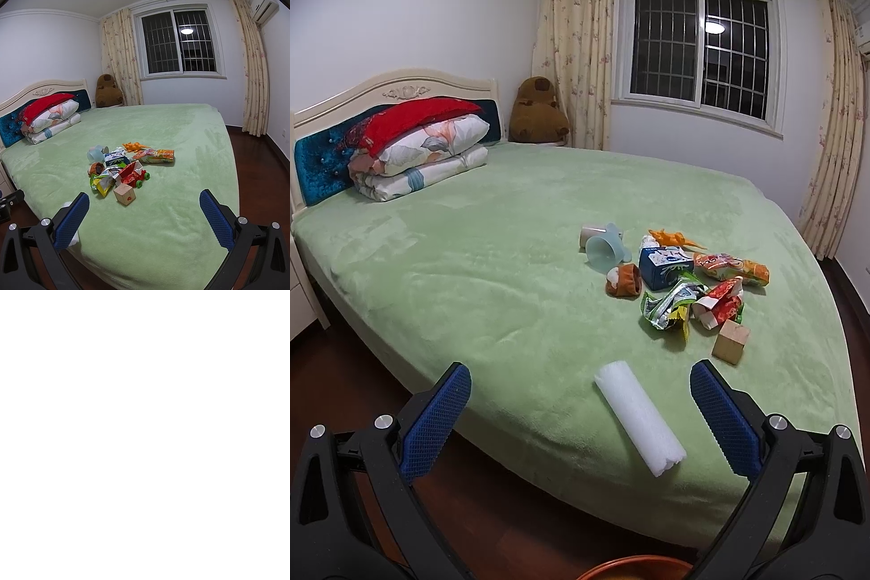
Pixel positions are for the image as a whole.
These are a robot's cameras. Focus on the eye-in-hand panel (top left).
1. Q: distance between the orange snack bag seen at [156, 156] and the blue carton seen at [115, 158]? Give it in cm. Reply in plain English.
Best guess: 13.2 centimeters.
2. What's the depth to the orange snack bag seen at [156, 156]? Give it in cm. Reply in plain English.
Roughly 43.4 centimeters from the viewpoint.
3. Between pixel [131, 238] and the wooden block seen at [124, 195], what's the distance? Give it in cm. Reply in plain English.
About 9.9 centimeters.
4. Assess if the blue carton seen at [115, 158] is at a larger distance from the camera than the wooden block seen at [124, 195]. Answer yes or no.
Yes.
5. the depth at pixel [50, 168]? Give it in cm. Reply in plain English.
51.2 centimeters.
